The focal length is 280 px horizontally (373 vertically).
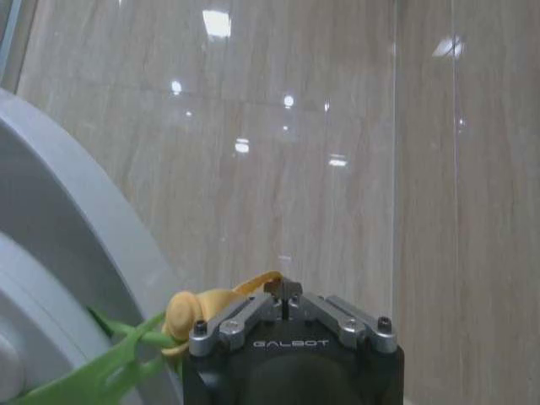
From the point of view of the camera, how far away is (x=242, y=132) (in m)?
0.753

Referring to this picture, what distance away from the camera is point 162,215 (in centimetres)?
73.0

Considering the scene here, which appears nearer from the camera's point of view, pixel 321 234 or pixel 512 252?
pixel 512 252

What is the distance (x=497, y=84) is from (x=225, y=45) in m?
0.653

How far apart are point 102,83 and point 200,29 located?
12.14 inches

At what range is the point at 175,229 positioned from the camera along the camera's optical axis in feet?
2.383

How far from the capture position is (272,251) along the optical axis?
0.712 meters

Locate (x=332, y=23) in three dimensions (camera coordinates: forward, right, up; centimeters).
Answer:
(80.5, 17.5, 41.1)

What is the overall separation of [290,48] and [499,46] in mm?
498

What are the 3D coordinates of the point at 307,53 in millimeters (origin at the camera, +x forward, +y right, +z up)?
(788, 100, 336)

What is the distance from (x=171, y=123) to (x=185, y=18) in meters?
0.255

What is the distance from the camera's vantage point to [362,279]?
27.25 inches

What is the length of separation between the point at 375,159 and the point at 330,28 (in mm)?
325

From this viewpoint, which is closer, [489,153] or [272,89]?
[489,153]

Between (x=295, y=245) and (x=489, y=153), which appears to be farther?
(x=295, y=245)

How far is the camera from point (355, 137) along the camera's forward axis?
744 mm

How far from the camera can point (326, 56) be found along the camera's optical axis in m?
0.785

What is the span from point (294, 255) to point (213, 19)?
0.575m

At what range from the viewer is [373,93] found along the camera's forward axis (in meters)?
0.762

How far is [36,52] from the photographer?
0.808 meters

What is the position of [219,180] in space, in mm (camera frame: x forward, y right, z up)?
(735, -143, 54)
